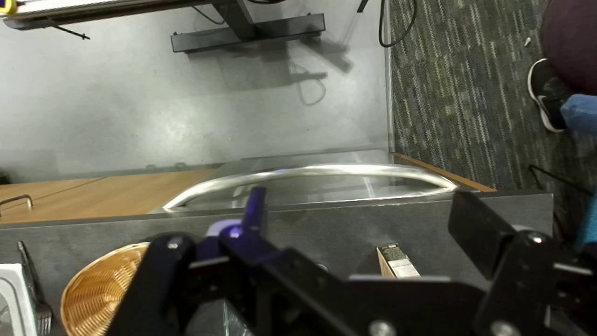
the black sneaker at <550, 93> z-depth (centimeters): 137
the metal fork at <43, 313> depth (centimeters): 58
